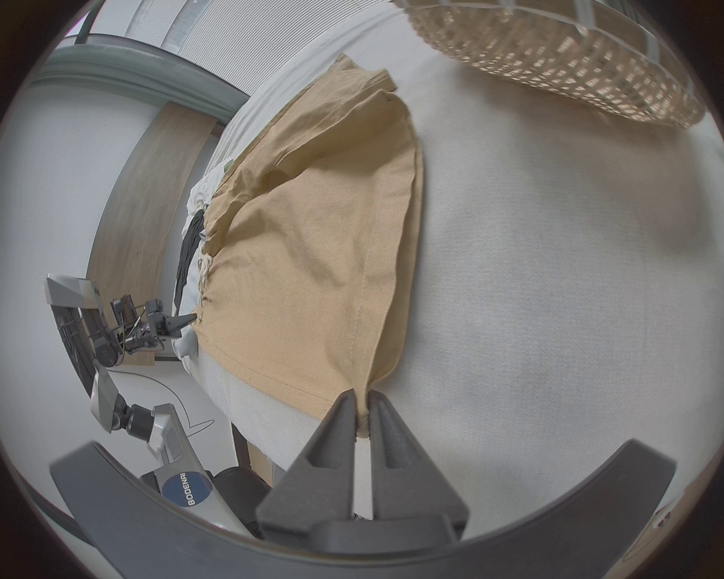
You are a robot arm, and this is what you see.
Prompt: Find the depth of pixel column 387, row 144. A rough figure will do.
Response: 13 centimeters

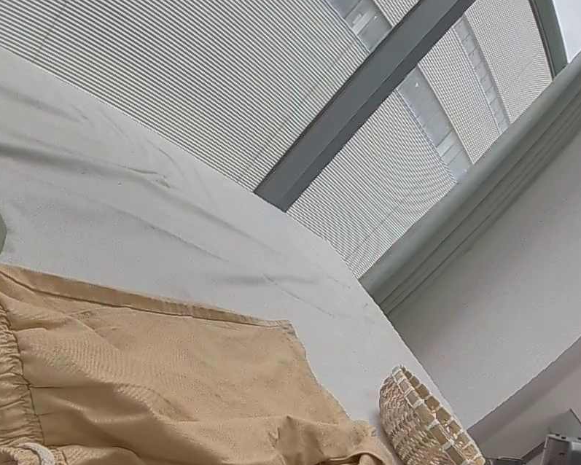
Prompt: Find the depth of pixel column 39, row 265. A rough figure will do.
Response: 30 centimeters

